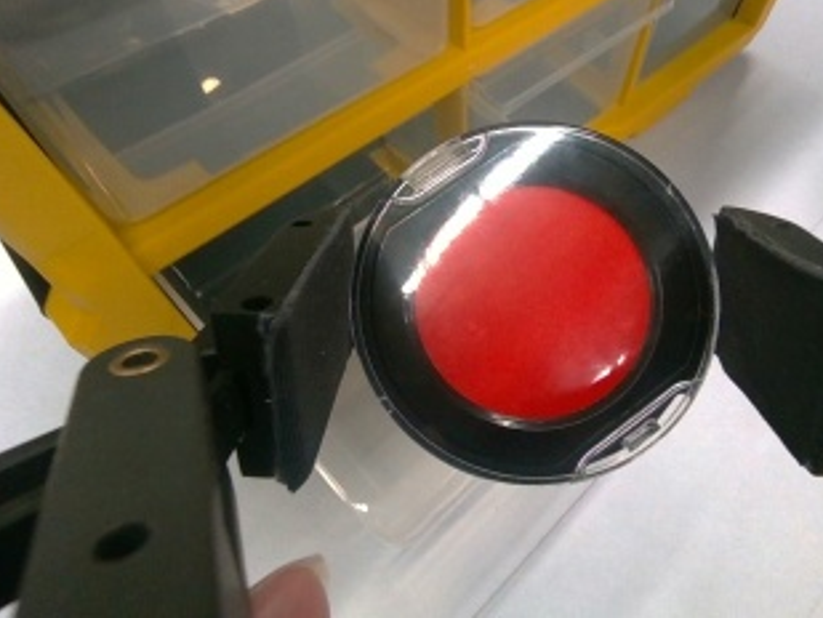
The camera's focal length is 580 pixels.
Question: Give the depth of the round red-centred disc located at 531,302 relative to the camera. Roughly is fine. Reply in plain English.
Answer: In camera coordinates, the round red-centred disc located at 531,302 has a depth of 9cm.

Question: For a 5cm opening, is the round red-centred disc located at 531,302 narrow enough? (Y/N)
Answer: Y.

